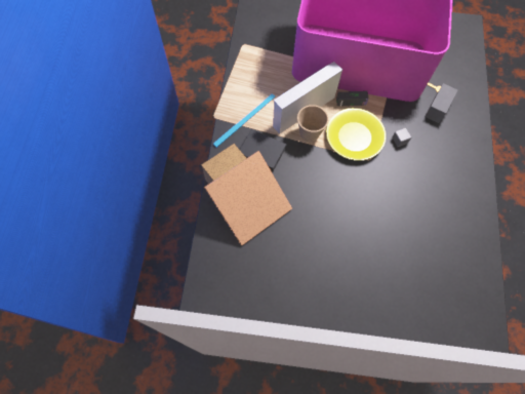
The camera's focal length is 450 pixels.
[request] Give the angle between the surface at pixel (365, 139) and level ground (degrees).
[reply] 2°
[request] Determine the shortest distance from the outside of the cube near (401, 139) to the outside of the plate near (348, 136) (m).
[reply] 0.02 m
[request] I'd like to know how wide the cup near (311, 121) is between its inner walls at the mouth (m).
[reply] 0.07 m
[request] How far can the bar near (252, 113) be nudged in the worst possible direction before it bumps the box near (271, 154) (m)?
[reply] 0.03 m
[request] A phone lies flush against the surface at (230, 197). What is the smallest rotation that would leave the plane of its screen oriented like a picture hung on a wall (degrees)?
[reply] 55°
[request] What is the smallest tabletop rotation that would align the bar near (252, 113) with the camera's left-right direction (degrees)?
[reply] 46°
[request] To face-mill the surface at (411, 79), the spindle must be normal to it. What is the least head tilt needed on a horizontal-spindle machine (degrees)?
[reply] 0°
